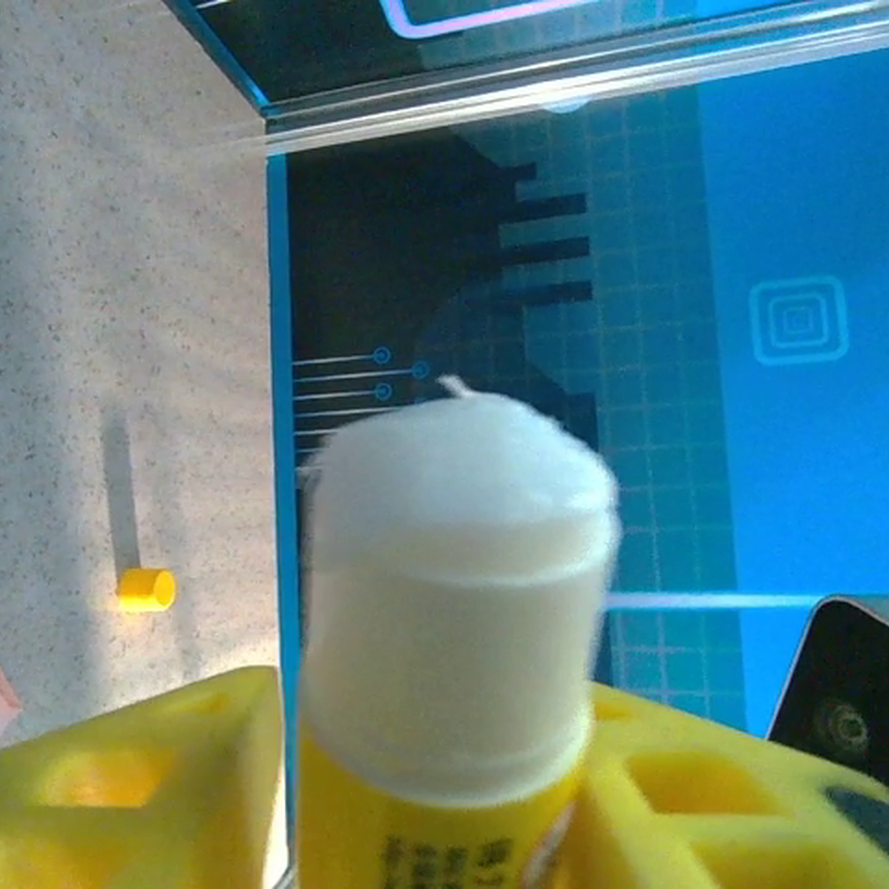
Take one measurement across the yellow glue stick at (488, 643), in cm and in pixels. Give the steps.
Physical span ~ 2.4 cm
Endpoints: (308, 633), (591, 650)
Span in the image = sqrt((591 - 308)**2 + (650 - 633)**2) = 284 px
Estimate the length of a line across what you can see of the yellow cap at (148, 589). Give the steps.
Physical span ~ 3.3 cm
Endpoints: (119, 589), (175, 589)
Span in the image = 175 - 119 = 56 px
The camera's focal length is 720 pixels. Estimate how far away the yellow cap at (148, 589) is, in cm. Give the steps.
Depth = focal length * physical span / span in the image = 720 * 3.3 / 56 = 42.4 cm
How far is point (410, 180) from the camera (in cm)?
74.5
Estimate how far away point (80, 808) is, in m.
0.061
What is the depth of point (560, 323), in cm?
69.3
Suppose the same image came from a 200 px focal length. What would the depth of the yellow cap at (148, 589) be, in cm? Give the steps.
Depth = focal length * physical span / span in the image = 200 * 3.3 / 56 = 11.8 cm
